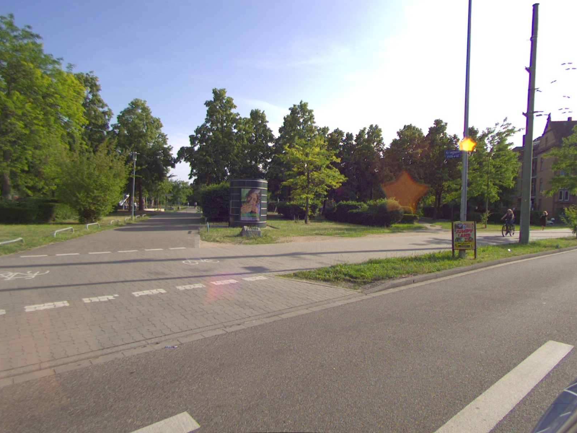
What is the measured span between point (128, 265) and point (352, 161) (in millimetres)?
37716

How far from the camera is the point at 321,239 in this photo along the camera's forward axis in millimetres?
14915

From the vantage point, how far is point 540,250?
1375 cm

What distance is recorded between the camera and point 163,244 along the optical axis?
11.2 m

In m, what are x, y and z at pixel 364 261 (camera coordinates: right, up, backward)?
(1.97, -1.12, -9.34)

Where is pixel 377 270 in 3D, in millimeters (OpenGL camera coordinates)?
(2117, -1233, -8550)

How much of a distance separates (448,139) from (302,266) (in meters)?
45.7

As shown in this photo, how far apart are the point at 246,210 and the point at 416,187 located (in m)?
31.3

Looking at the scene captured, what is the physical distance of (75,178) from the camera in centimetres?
2022

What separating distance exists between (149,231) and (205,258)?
26.7 feet

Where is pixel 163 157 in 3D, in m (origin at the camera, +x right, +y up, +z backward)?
(-15.30, 6.90, -43.72)

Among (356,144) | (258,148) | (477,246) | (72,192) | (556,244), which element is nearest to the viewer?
(477,246)

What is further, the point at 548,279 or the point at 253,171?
the point at 253,171

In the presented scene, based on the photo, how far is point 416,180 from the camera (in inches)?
1757

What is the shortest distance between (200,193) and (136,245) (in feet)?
46.2

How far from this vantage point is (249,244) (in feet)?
39.2

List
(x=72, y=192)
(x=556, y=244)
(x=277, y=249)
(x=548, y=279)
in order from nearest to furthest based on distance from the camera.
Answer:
(x=548, y=279) → (x=277, y=249) → (x=556, y=244) → (x=72, y=192)

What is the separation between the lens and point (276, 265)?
8.60 metres

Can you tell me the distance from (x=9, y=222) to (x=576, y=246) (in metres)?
28.8

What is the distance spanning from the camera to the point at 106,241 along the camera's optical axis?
11.6 m

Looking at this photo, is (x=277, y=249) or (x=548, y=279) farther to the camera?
(x=277, y=249)

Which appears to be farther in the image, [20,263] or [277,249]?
[277,249]

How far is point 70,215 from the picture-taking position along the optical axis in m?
25.4
